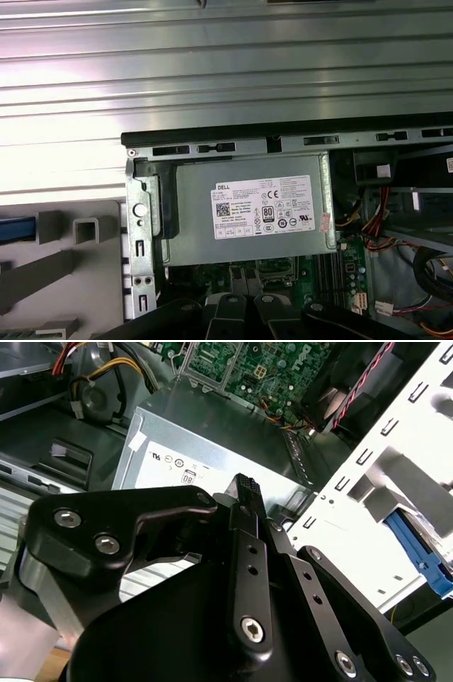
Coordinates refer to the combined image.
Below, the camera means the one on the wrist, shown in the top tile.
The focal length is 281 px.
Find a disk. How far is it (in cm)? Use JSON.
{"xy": [15, 228], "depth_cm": 29.3}
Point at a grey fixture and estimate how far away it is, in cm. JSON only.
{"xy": [71, 264], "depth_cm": 35.4}
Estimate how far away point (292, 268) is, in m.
0.344
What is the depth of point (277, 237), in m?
0.213
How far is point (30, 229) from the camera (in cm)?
31.5
